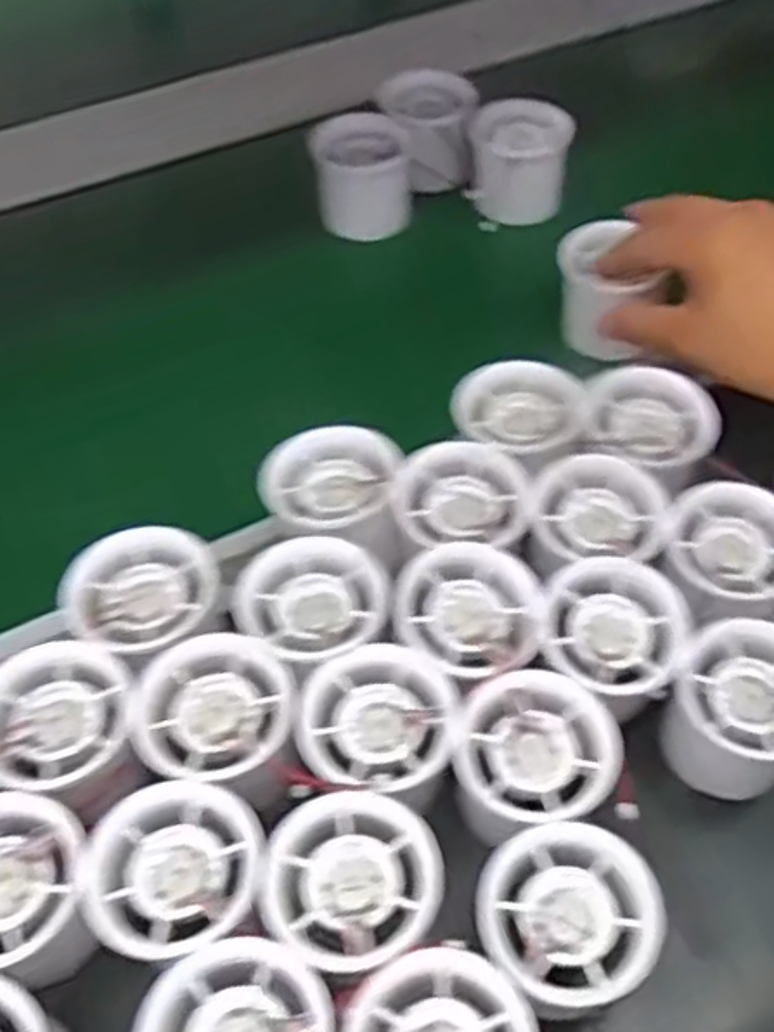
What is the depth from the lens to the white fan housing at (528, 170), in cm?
60.5
